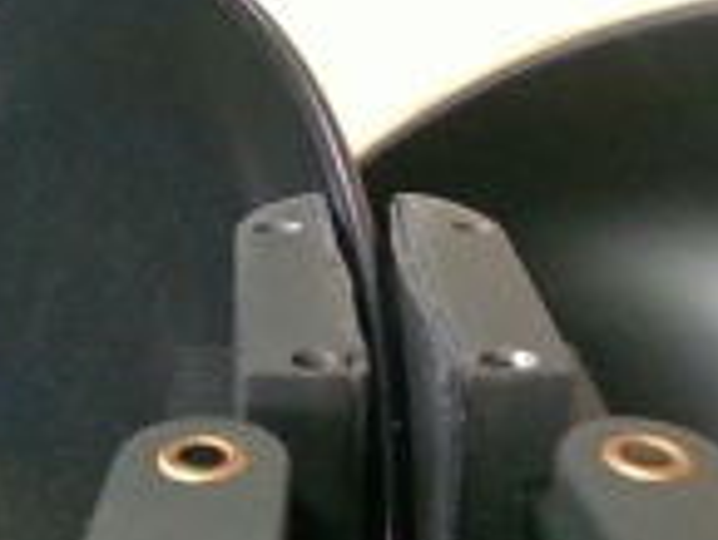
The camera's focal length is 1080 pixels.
[request] What distance is the plate at x=17, y=374 from the camera at?
[1] 188 mm [2] 364 mm
[reply] 1
[request] Can you tell how far the spot at x=255, y=527 is from the camera?
[1] 107 mm [2] 310 mm [3] 182 mm [4] 63 mm
[reply] 4
[request] Measure how much further back the spot at x=2, y=86 is relative to the spot at x=527, y=81.
[1] 53 mm [2] 84 mm [3] 135 mm [4] 33 mm
[reply] 4
[request] Could you estimate how far the spot at x=462, y=96 is from the camera?
[1] 179 mm [2] 102 mm [3] 313 mm
[reply] 1
[request] Is the spot at x=136, y=101 nearer the camera than the spot at x=250, y=37 is?
[1] Yes [2] No
[reply] 2
[request] How far into the scene is the spot at x=675, y=304, counting from the camera?
[1] 740 mm [2] 355 mm [3] 171 mm
[reply] 3
[request] Estimate the real-world distance between the plate at x=17, y=374 and the spot at x=527, y=81.
[1] 1045 mm [2] 101 mm [3] 479 mm [4] 220 mm
[reply] 2
